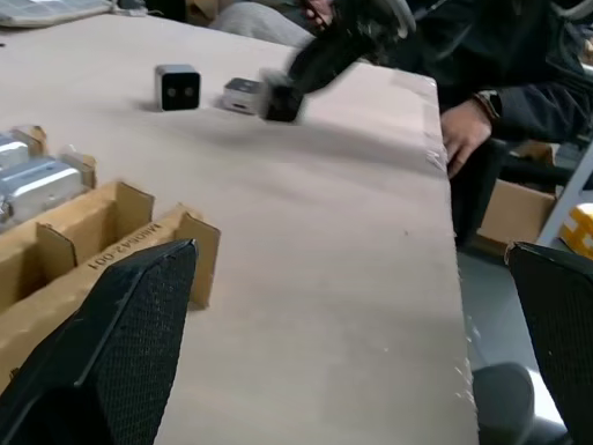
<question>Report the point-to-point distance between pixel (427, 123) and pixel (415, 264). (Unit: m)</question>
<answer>Roughly 0.280 metres.</answer>
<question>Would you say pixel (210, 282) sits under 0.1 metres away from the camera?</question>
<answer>No.</answer>
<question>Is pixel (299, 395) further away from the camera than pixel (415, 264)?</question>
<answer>No.</answer>
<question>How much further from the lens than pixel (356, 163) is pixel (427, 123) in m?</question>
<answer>Roughly 0.118 metres.</answer>
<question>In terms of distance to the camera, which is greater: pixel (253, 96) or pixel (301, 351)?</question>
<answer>Pixel (253, 96).</answer>
